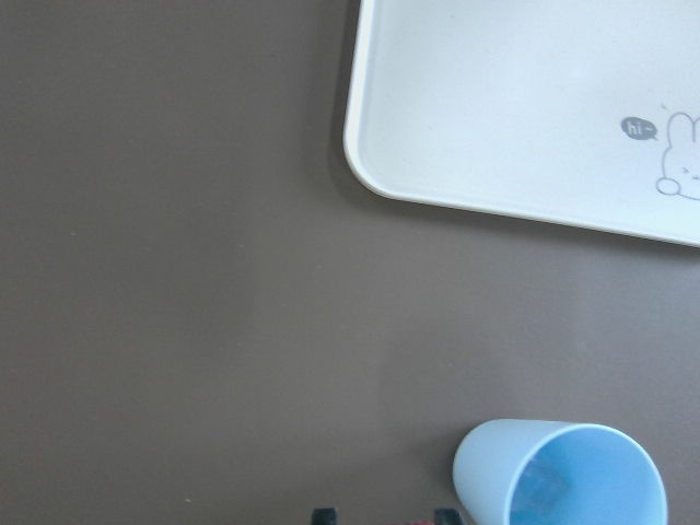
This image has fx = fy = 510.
**Question:** From this vantage point, how far off is the spot at pixel <131, 91>, in centimetres? No need to be exact.
**Answer:** 28cm

**Question:** If you stretched a string from the spot at pixel <142, 273> straight to the spot at pixel <305, 268>, how long would it be, in centimetres? No need to be exact.
**Answer:** 9cm

**Question:** How far is the spot at pixel <517, 140> from me, looking through this camera, in centimetres? No need to be exact.
**Answer:** 33cm

**Question:** From this vantage point, how far off is the spot at pixel <142, 273>, in centimetres? No need to be exact.
**Answer:** 27cm

**Question:** Can you tell how far the spot at pixel <587, 242> is from the camera, in centimetres? No need to be exact.
**Answer:** 33cm

